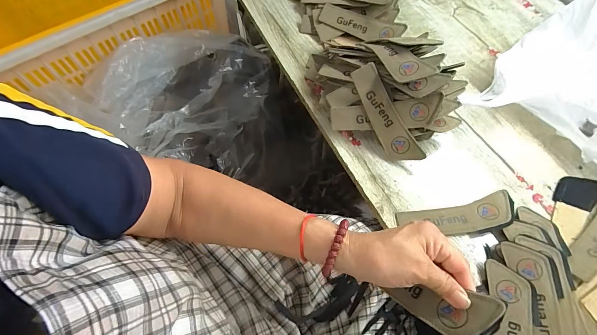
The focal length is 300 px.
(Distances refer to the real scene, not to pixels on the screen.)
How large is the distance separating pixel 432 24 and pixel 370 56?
0.792 feet

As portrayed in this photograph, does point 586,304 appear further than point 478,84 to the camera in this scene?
No

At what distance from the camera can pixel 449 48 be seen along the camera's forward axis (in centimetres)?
57.6

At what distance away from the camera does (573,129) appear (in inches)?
17.89

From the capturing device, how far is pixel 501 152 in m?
0.47

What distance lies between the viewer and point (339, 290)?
1.339 feet

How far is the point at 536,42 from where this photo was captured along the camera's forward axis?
516 millimetres

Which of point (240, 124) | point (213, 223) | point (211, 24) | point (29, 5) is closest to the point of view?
point (213, 223)

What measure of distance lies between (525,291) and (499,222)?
0.08 meters

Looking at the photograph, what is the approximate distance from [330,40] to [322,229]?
1.366 feet

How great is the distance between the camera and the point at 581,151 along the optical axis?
0.44 metres

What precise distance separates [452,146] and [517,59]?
193mm

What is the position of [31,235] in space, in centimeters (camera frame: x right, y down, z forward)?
(-13.9, 3.5, 15.7)

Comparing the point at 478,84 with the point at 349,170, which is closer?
the point at 349,170

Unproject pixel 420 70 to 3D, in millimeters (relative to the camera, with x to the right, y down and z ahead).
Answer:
(162, -129, 397)

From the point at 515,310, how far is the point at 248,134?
707 mm

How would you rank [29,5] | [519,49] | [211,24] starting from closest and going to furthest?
[519,49], [211,24], [29,5]

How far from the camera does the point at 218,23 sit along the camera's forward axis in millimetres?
1150

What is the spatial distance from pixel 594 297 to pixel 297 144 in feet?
2.20

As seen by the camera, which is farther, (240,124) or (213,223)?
(240,124)

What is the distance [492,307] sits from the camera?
0.804ft

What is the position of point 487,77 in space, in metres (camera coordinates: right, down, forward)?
(0.341, -0.164, 0.540)

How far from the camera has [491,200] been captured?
414mm
